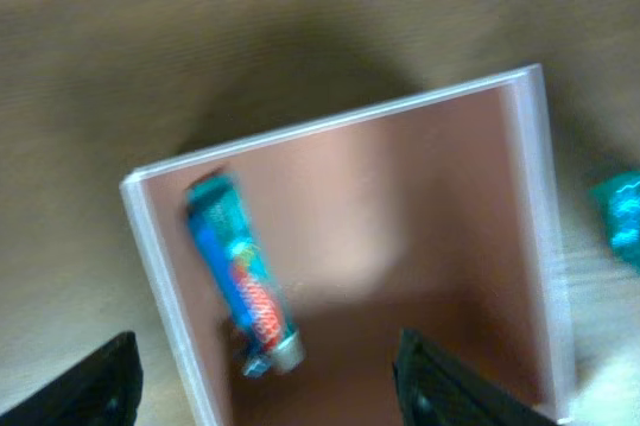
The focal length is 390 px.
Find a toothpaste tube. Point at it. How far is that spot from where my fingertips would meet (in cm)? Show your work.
Where the fingertips would meet: at (267, 351), depth ≈ 9.5 cm
Toothpaste tube: at (216, 220), depth ≈ 26.0 cm
Forward = object depth - fingertip depth = 26.0 - 9.5 = 16.5 cm
Right of the fingertips ≈ -3.6 cm
Down from the fingertips ≈ -3.0 cm
Distance = √(forward² + right² + down²) = √(16.5² + (-3.6)² + (-3.0)²) = 17.2 cm
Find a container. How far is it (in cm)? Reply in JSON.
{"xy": [398, 190], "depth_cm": 27.6}
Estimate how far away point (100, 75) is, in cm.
25.3
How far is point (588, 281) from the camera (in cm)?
29.8
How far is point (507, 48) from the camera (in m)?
0.262
